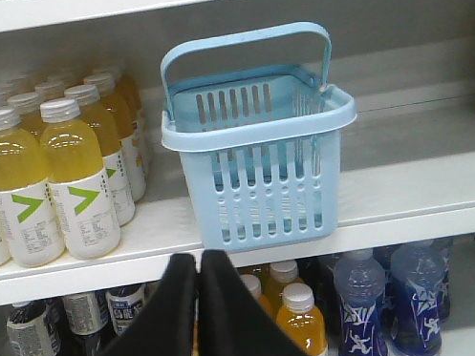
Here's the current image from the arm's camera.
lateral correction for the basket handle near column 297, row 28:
right
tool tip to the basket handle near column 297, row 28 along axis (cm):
36.7
